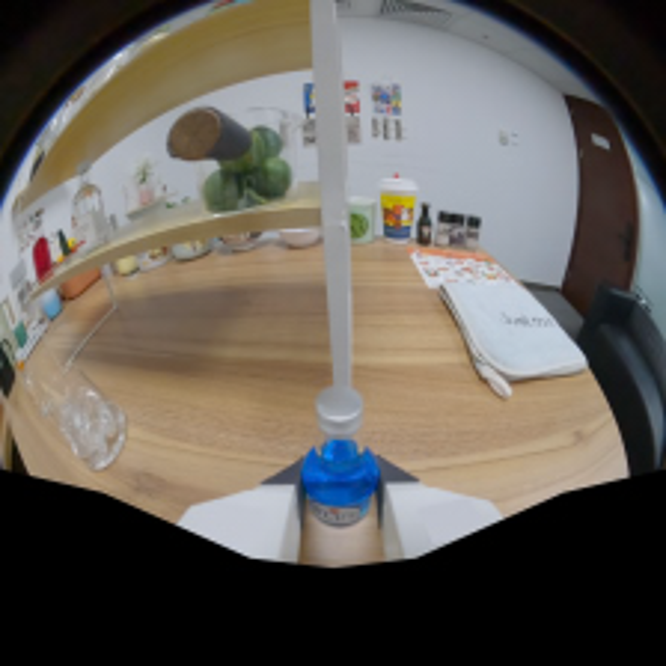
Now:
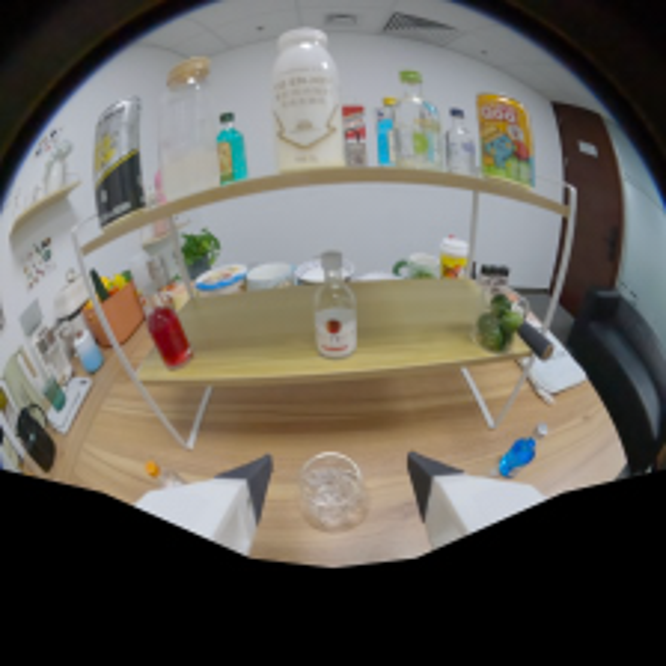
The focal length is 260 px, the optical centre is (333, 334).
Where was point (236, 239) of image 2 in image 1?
hidden
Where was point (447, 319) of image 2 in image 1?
hidden
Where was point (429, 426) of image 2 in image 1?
[236, 384]
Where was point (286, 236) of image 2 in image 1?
hidden
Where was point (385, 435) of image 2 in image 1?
[179, 382]
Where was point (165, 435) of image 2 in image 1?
[59, 361]
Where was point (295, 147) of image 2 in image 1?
out of view
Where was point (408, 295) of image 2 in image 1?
hidden
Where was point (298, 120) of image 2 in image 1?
out of view
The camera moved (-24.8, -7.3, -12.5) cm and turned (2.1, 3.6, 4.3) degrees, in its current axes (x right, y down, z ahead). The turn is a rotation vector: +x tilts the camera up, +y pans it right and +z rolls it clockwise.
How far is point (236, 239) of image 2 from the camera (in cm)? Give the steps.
Match in image 1: hidden, so can't triangulate
Estimated depth ≈ 190.9 cm
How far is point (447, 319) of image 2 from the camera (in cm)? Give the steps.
Match in image 1: hidden, so can't triangulate
Estimated depth ≈ 29.6 cm
